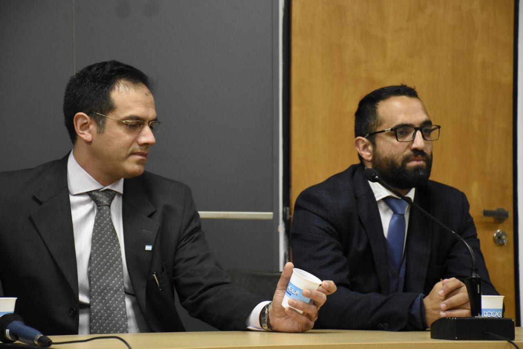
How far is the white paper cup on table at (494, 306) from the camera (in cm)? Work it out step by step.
Edge pixels: (481, 306), (503, 306)
Physical size ≈ 4.7 cm
Apparent size = 503 − 481 = 22 px
Focal length ≈ 1430 px
Depth = focal length × physical size / apparent size = 1430 × 4.7 / 22 = 305.5 cm
